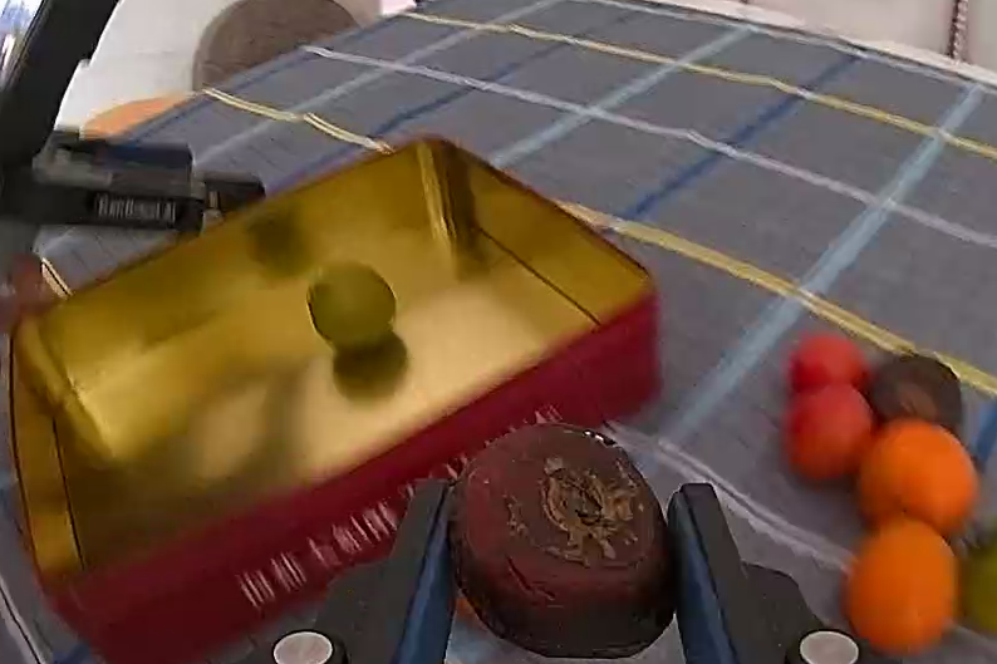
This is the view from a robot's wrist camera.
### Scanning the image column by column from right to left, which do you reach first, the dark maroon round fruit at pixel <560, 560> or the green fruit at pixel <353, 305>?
The dark maroon round fruit

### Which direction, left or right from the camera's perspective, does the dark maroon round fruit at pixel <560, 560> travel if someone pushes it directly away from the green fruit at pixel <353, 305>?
Right

